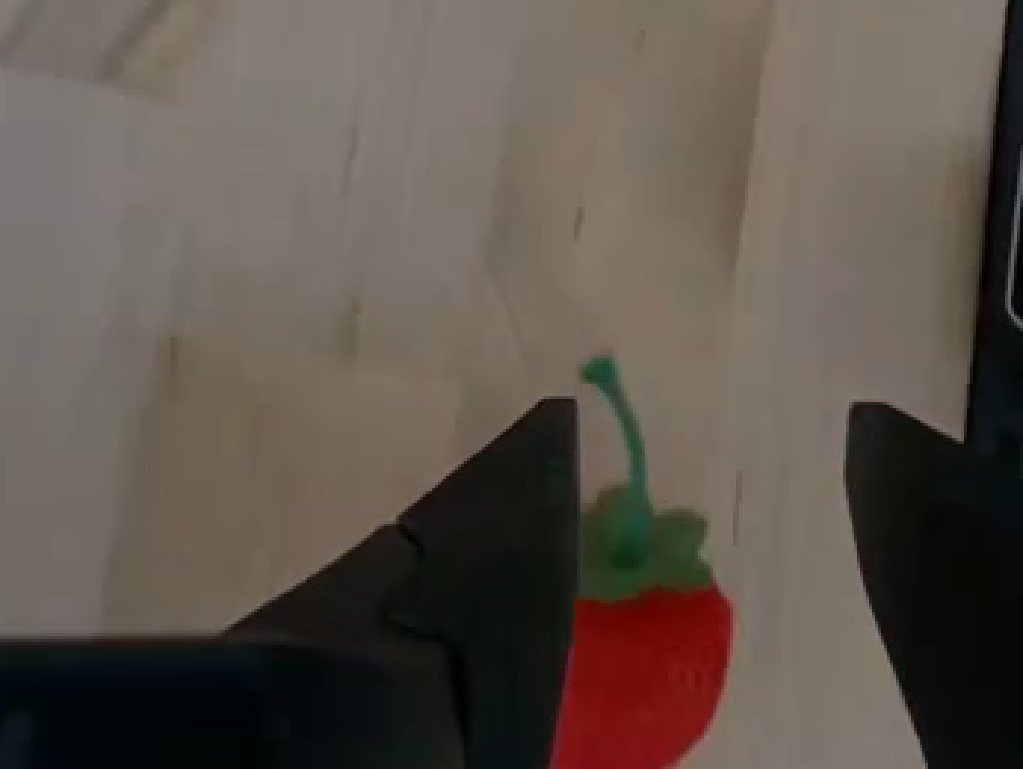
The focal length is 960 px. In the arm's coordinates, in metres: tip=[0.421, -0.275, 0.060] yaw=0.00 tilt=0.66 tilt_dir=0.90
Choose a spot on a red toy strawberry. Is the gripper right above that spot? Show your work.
Red toy strawberry: at (643, 655)
Spot straight below the gripper: (540, 448)
Offset right in the picture ≈ 0.004 m
Offset up in the picture ≈ -0.028 m
Picture right, in the arm's axes = (cos(yaw), sin(yaw)) = (cos(0.00), sin(0.00)) = (1.000, 0.000)
Picture up, in the arm's axes = (-sin(yaw), cos(yaw)) = (0.000, 1.000)
Move = offset right × picture right + offset up × picture up = 0.004 × (1.000, 0.000) + (-0.028) × (0.000, 1.000) = (0.004, -0.028) m
Target = tip + move = (0.421, -0.275) + (0.004, -0.028) = (0.425, -0.303) m
Length of the move = √(0.004² + (-0.028)²) = 0.028 m
Lined up (within 0.02 m)? 0.028 ≥ 0.02, so no
